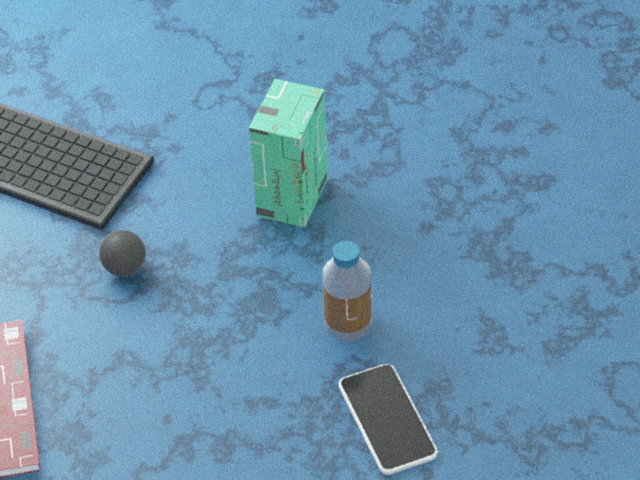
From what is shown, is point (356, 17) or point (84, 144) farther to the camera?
point (356, 17)

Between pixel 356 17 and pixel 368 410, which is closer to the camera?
pixel 368 410

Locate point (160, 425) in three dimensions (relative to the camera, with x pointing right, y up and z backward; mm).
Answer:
(-181, -211, -2154)

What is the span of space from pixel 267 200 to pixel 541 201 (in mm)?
342

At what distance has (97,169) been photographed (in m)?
2.40

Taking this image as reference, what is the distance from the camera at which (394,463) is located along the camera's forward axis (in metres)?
2.10

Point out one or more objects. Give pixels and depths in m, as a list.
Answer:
- box (289, 152): 2.253 m
- bottle (347, 293): 2.162 m

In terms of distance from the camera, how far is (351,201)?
7.789 feet

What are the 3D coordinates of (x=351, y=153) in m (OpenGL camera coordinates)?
(0.040, 0.111, -2.429)

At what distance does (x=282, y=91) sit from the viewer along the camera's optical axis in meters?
2.28

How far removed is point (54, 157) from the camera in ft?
7.93

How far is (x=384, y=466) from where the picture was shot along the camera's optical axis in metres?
2.10

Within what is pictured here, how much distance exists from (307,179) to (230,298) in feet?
0.57

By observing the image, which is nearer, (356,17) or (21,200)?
(21,200)

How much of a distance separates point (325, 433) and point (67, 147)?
552 millimetres

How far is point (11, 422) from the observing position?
7.040 ft

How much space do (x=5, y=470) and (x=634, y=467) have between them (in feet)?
2.29

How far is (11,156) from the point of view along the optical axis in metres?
2.42
